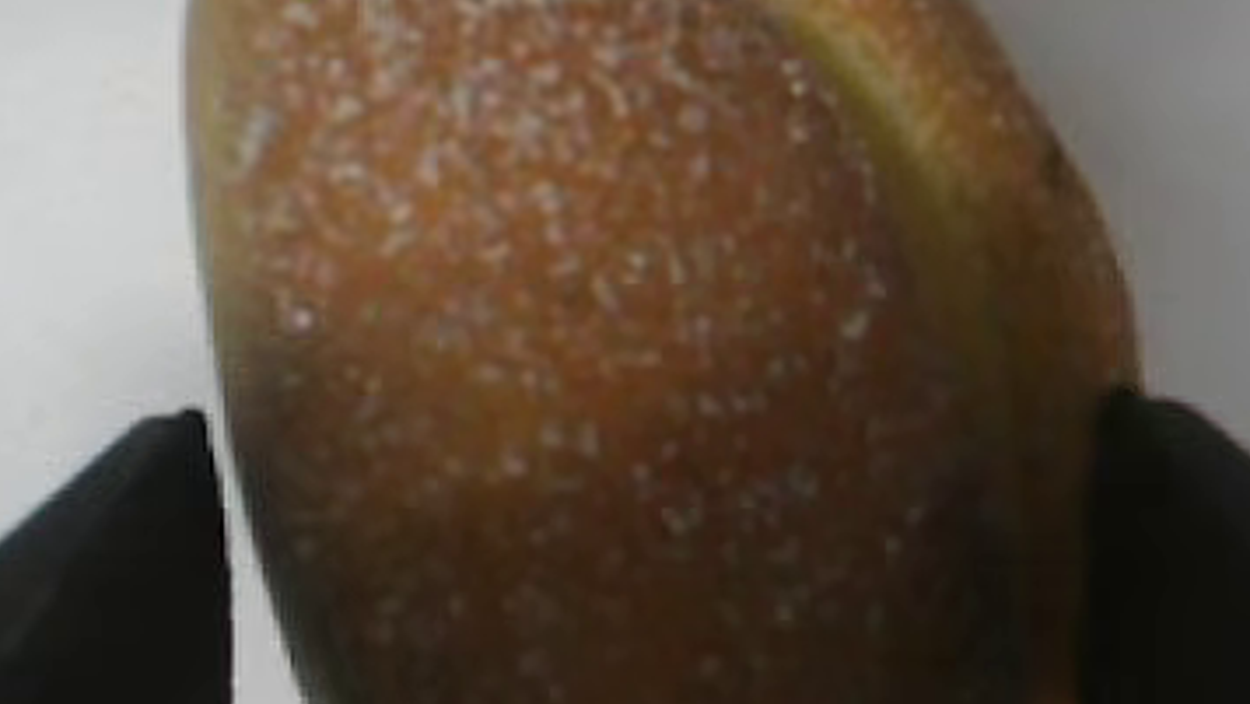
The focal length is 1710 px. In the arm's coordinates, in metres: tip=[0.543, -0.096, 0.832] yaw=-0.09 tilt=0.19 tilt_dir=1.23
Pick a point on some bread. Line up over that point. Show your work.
Bread: pixel (667, 281)
Going straight down, the gripper lands at: (653, 524)
Offset right in the image ~ 0.001 m
Offset up in the image ~ 0.021 m
Image right, in the arm's axes = (cos(yaw), sin(yaw)) = (cos(-0.09), sin(-0.09)) = (0.996, -0.090)
Image up, in the arm's axes = (-sin(yaw), cos(yaw)) = (0.090, 0.996)
Move = offset right * image right + offset up * image up = 0.001 * (0.996, -0.090) + 0.021 * (0.090, 0.996) = (0.003, 0.021) m
New position = tip + move = (0.543, -0.096) + (0.003, 0.021) = (0.546, -0.075) m
Distance to move = sqrt(0.003**2 + 0.021**2) = 0.021 m
Lined up to begin with (within 0.02 m)? 0.021 >= 0.02, so no
